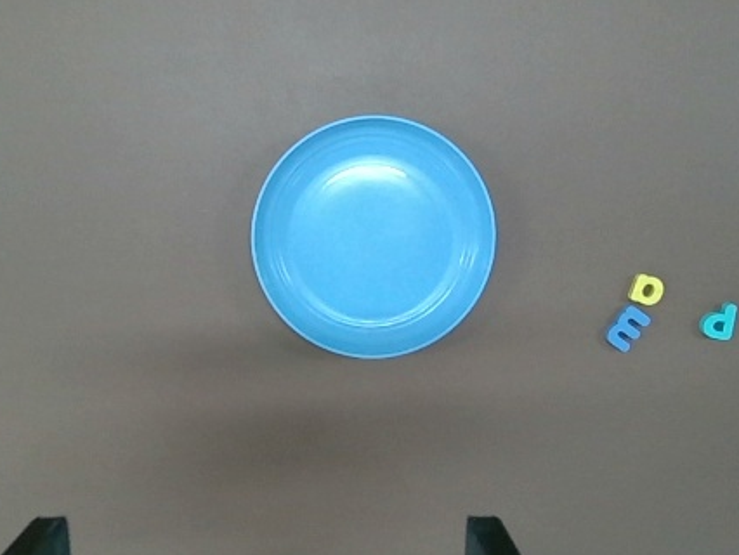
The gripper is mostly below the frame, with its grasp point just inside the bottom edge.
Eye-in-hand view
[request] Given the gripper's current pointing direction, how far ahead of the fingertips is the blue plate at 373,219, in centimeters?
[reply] 40.4 centimeters.
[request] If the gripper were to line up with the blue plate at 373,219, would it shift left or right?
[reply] Right.
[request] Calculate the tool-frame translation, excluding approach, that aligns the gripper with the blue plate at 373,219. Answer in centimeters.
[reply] 6.1 centimeters to the right, 7.6 centimeters up.
